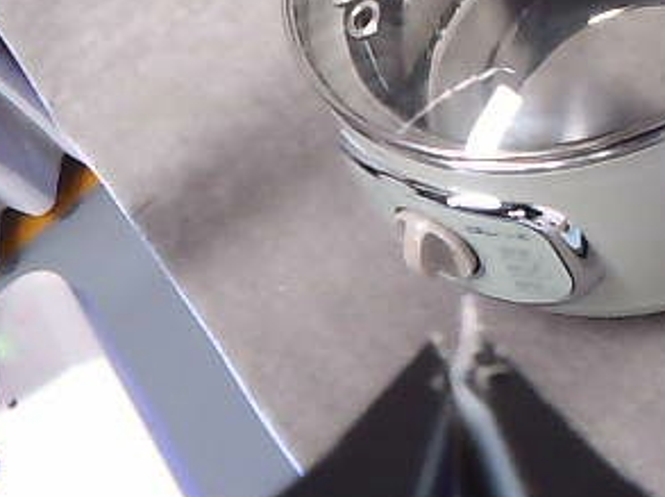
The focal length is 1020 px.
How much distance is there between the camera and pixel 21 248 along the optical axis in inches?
71.13

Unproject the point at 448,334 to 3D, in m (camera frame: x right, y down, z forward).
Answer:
(0.054, 0.041, 0.482)

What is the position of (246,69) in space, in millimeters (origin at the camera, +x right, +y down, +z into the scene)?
(-53, -111, 638)

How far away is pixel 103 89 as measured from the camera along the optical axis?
68.9 centimetres

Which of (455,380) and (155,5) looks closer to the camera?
(455,380)

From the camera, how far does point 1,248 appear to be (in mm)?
1793

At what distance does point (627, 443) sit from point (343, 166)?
22.3 centimetres

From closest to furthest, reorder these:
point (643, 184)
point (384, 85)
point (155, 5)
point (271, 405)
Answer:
1. point (643, 184)
2. point (384, 85)
3. point (271, 405)
4. point (155, 5)

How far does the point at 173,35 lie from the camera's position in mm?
685

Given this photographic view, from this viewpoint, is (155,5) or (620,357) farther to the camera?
(155,5)

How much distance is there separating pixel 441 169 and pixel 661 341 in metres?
0.140

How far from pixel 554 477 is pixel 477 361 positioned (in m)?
0.034

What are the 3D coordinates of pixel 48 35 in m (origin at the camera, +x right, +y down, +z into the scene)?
(-0.199, -0.152, 0.747)

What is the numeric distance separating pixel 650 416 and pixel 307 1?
0.736 feet

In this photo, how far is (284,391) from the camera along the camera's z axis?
0.511 m

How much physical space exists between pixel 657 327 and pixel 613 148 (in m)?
0.132

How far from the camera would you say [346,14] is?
16.78 inches

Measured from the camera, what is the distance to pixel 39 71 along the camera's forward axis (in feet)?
2.399

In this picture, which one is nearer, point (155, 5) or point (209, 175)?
point (209, 175)

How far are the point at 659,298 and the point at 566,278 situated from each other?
0.046 m

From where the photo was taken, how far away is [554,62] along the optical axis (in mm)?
500

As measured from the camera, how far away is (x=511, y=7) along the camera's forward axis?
0.491 meters

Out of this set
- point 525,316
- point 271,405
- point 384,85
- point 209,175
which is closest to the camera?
point 384,85
